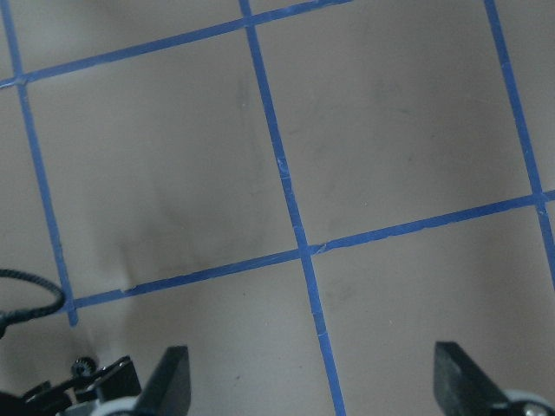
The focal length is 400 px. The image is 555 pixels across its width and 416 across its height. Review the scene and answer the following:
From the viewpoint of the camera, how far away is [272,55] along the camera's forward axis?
0.41m

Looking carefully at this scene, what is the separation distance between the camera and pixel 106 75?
411 millimetres

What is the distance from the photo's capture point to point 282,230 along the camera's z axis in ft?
1.33

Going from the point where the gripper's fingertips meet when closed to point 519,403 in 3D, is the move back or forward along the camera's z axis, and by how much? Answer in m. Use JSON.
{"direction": "back", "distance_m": 0.055}

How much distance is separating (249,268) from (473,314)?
22.9 centimetres

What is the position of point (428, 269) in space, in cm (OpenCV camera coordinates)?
(14.9, 6.2, 40.2)

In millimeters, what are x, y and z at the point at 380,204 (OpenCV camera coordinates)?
(101, -3, 404)

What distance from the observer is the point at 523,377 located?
40.0cm

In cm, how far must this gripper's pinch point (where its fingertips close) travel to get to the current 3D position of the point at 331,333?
25.8

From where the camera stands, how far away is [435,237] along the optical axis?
15.83 inches

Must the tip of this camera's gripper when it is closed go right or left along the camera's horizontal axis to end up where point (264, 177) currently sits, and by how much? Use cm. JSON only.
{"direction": "left", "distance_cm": 2.7}

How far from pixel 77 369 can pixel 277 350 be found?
205mm

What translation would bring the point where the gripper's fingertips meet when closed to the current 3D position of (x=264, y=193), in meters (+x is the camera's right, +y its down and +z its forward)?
(-0.027, -0.072, 0.247)

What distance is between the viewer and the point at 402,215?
1.322 feet

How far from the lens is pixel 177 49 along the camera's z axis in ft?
1.34

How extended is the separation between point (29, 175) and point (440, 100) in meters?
0.42

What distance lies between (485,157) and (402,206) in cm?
9.5

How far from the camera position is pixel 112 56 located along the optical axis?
41.1 cm

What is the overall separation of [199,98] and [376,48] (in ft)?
0.61

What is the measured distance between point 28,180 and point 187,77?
7.70 inches

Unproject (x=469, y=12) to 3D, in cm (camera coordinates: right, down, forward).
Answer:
(18.9, -19.5, 40.0)

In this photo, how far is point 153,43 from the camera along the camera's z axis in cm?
41.0
